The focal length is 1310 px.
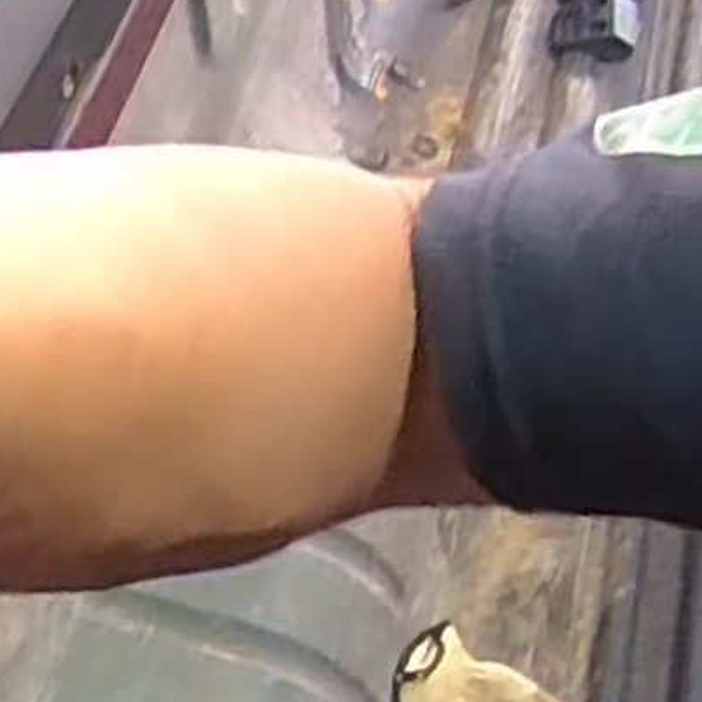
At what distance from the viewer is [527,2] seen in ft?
5.103

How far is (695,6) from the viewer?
1.566 m

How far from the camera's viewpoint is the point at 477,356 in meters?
0.291

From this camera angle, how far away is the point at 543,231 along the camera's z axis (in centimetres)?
29.5

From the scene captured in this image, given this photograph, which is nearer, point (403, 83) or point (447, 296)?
point (447, 296)

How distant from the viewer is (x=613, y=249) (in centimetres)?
28.6

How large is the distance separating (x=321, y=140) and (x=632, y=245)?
1122 mm

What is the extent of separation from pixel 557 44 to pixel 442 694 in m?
0.786

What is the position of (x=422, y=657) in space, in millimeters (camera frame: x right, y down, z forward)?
(56, 240, 1022)

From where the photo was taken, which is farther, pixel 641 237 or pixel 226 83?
pixel 226 83

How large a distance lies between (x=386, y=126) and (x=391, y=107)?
0.031 metres

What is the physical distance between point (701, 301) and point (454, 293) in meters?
0.054

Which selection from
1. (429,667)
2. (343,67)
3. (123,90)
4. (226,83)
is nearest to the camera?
(123,90)

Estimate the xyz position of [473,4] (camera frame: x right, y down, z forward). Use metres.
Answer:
(0.148, -0.417, 1.580)

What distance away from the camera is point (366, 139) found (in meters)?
1.427

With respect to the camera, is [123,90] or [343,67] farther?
[343,67]

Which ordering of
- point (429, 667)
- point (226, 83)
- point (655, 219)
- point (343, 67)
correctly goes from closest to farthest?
point (655, 219)
point (429, 667)
point (226, 83)
point (343, 67)

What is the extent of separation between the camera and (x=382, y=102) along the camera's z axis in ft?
4.816

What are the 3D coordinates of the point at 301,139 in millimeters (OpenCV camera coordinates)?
(-49, -214, 1330)

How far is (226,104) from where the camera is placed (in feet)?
3.640

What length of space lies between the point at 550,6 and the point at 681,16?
0.161m

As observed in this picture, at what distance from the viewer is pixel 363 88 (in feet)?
4.854
